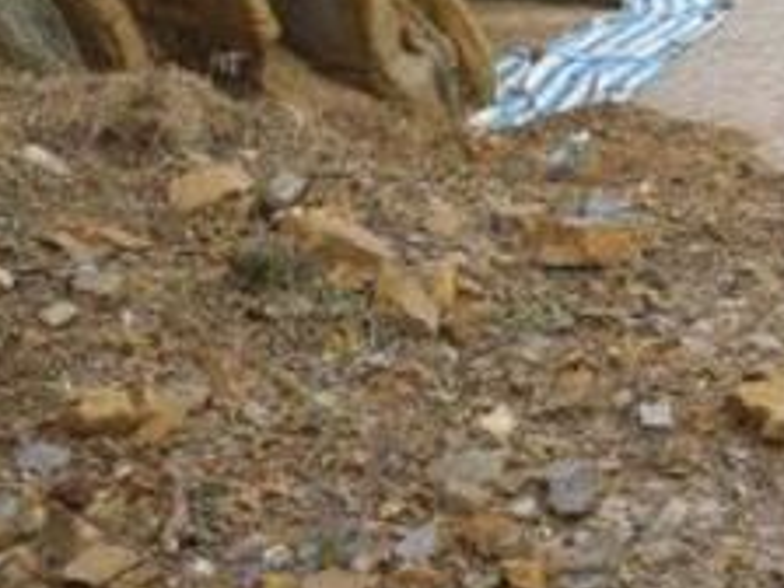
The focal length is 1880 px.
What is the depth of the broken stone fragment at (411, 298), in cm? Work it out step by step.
Edge pixels: (374, 277), (441, 320)
Physical size: about 22.4 cm
Size in pixels = sqrt((441 - 374)^2 + (320 - 277)^2) = 80 px
Depth = focal length * physical size / size in pixels = 1880 * 22.4 / 80 = 526.4 cm
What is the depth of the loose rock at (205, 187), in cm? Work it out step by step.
Edge pixels: (168, 202), (249, 173)
Physical size: about 25.9 cm
Size in pixels = sqrt((249 - 168)^2 + (202 - 173)^2) = 86 px
Depth = focal length * physical size / size in pixels = 1880 * 25.9 / 86 = 566.2 cm
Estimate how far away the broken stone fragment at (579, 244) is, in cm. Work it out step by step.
Edge pixels: (528, 244), (643, 244)
Physical size: about 37.1 cm
Size in pixels = 643 - 528 = 115 px
Depth = focal length * physical size / size in pixels = 1880 * 37.1 / 115 = 606.5 cm
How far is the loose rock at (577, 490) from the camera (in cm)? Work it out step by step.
Edge pixels: (573, 459), (573, 519)
Physical size: about 14.6 cm
Size in pixels = 519 - 459 = 60 px
Depth = focal length * physical size / size in pixels = 1880 * 14.6 / 60 = 457.5 cm
